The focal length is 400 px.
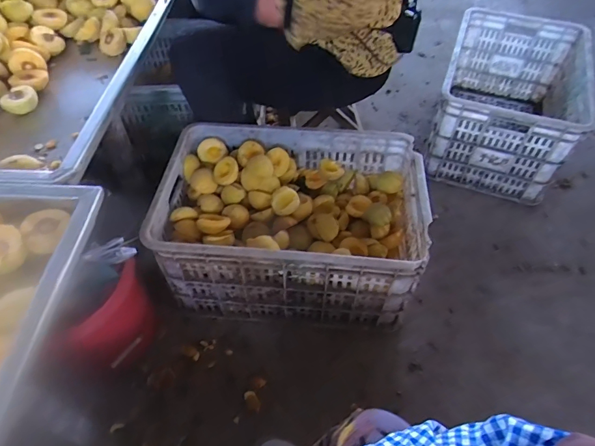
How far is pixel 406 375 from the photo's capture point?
2.847ft

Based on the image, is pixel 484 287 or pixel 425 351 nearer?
pixel 425 351

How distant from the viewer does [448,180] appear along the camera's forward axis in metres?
1.23

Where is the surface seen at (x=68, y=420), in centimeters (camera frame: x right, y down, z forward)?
(-31.6, 27.4, 55.9)

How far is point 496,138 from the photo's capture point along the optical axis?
1091mm

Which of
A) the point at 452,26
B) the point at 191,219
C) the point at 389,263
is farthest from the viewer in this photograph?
the point at 452,26

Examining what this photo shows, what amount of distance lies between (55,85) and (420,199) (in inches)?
30.03

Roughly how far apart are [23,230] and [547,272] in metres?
1.11

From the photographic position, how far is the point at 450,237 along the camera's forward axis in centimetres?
109.8

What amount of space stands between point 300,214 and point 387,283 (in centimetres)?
22.1

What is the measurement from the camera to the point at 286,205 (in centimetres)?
83.0

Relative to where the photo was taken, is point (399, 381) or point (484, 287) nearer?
point (399, 381)

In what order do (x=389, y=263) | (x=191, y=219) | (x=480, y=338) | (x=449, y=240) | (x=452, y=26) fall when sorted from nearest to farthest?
(x=389, y=263), (x=191, y=219), (x=480, y=338), (x=449, y=240), (x=452, y=26)

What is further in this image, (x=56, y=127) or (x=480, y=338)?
(x=480, y=338)

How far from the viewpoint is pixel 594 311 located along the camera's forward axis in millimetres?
962

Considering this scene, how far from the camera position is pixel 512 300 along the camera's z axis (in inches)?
38.42

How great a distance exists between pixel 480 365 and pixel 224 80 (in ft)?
2.89

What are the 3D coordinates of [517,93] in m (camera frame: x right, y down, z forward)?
(0.818, -0.482, 1.500)

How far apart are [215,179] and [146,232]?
208mm

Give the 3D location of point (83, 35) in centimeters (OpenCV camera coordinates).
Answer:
(-46.0, -40.4, 88.2)

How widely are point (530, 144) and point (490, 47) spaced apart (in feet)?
1.74

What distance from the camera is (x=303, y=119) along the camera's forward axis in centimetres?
131.9

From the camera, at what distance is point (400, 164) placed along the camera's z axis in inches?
38.49
